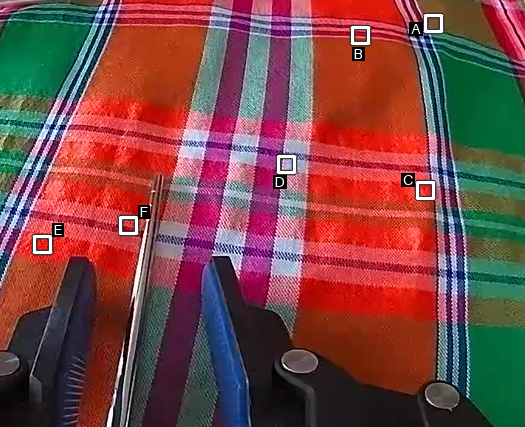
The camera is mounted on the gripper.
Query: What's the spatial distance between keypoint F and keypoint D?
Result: 5.3 cm
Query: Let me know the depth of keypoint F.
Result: 13.8 cm
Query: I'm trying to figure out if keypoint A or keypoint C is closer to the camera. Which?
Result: keypoint C
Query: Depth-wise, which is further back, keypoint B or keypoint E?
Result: keypoint B
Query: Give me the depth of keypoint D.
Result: 15.3 cm
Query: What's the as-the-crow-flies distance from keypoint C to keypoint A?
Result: 9.3 cm
